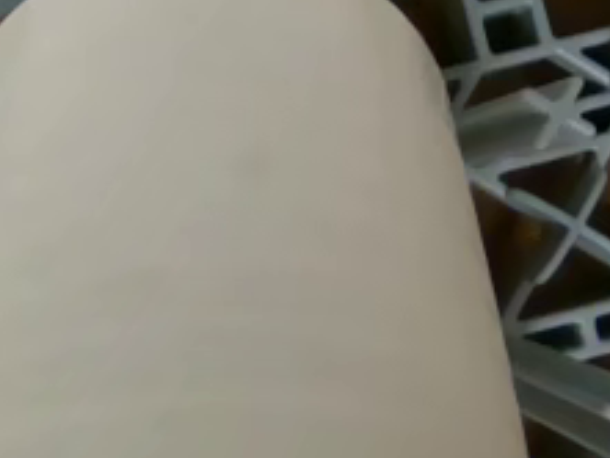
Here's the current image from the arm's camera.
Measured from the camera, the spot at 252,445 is 0.073 m away.
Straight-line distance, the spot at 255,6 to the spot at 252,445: 0.050 m.
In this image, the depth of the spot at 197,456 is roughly 0.071 m.
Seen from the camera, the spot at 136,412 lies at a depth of 0.073 m.
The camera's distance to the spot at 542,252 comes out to 0.229 m.
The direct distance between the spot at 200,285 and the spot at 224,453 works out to 0.015 m.
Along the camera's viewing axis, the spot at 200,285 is 0.079 m out.
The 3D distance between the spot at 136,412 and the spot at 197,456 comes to 0.006 m.
